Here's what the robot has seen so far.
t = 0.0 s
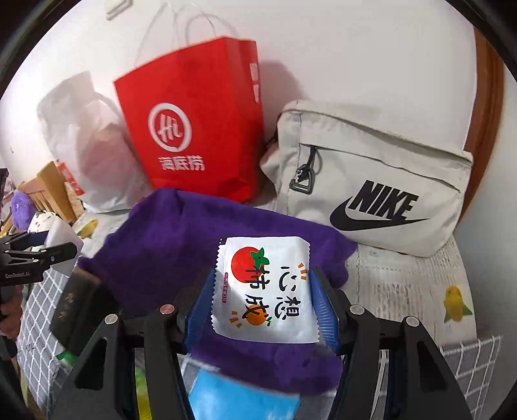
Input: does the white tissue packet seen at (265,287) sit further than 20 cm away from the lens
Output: No.
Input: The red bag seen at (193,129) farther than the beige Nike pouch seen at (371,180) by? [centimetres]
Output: 3.5 cm.
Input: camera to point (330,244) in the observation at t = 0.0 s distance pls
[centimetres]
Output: 23.9 cm.
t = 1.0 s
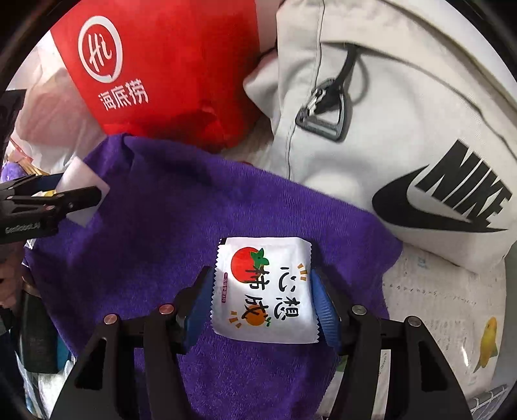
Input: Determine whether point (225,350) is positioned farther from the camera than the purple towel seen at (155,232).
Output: No.
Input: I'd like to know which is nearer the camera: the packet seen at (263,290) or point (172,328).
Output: Point (172,328).
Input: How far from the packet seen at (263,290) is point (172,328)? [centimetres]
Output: 5.6 cm.
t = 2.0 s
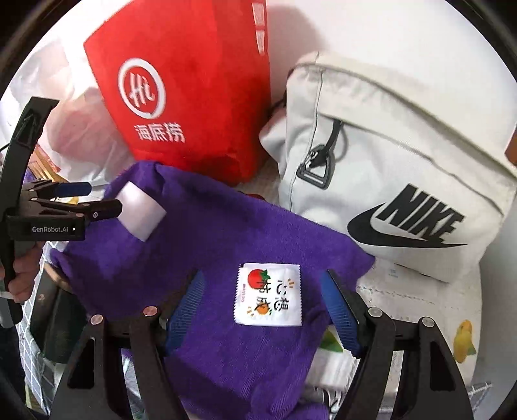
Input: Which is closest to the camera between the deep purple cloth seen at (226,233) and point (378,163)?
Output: Point (378,163).
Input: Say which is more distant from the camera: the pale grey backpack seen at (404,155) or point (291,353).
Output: Point (291,353).
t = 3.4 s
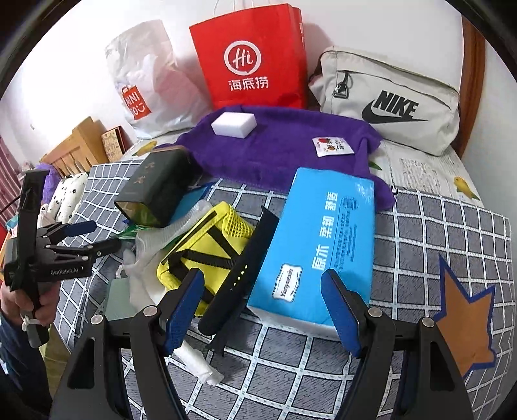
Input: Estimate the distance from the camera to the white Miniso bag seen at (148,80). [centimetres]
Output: 31.2 cm.
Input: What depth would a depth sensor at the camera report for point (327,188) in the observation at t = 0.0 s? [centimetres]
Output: 24.3 cm.
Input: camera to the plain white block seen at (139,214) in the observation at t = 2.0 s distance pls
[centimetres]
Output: 20.7 cm.
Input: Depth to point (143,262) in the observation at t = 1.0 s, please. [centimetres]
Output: 14.6 cm.
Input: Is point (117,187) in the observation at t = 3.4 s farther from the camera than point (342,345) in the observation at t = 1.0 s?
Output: Yes.
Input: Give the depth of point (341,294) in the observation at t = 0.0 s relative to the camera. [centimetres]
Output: 8.7 cm.
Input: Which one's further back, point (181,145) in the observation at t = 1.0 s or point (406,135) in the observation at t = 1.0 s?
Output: Point (181,145) in the observation at t = 1.0 s.
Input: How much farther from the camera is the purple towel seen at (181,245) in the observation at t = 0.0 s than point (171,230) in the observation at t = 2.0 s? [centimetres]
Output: 5.9 cm.
